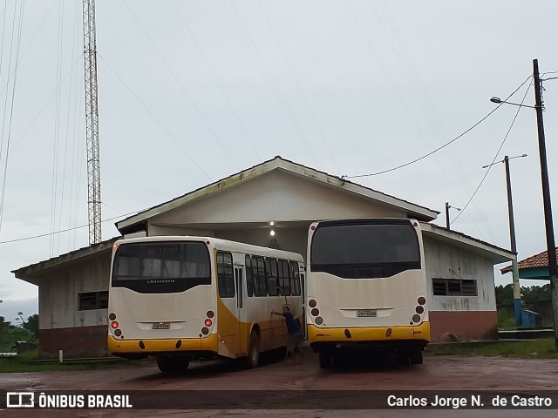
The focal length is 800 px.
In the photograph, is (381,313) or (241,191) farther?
(241,191)

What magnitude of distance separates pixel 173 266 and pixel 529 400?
26.3 feet

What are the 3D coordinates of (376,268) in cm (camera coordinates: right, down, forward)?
(199, 122, 1627)

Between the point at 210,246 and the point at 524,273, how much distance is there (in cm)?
2660

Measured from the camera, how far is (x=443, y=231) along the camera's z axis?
25.7 meters

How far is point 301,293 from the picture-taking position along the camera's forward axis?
24.8 metres

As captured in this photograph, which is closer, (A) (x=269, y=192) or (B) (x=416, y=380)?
(B) (x=416, y=380)

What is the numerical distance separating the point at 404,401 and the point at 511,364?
7.91m

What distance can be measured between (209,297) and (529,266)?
27027 mm

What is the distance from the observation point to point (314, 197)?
25234 millimetres

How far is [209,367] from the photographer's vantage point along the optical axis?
68.0 feet

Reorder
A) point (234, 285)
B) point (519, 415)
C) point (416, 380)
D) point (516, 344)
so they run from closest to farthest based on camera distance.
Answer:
point (519, 415) < point (416, 380) < point (234, 285) < point (516, 344)

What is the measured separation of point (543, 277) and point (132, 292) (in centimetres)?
2769

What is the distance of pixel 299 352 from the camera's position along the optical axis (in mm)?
21453

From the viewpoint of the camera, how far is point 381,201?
24.6 m

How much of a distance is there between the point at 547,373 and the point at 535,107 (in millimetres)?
9710

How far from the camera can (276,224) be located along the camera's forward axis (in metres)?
26.6

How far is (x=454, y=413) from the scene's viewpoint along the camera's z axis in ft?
34.8

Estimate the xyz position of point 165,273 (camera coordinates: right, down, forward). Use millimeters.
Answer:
(-2405, 1373, 16812)

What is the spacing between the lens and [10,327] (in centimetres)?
5138

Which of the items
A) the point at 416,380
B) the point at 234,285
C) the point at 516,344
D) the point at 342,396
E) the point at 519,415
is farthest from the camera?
the point at 516,344

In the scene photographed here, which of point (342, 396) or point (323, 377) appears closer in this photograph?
point (342, 396)

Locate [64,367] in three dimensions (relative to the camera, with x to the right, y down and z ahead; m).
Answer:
(-6.57, 4.83, 24.30)
